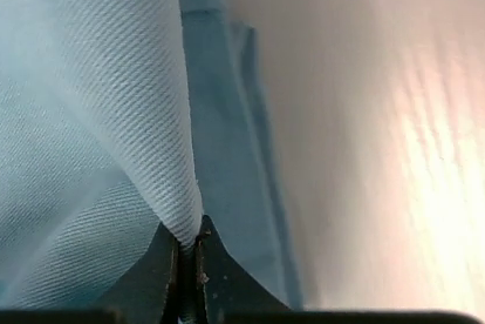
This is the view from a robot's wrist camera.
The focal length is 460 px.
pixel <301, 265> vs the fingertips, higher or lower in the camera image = lower
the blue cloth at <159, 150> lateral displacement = 0.3in left
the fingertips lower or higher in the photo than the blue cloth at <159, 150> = lower
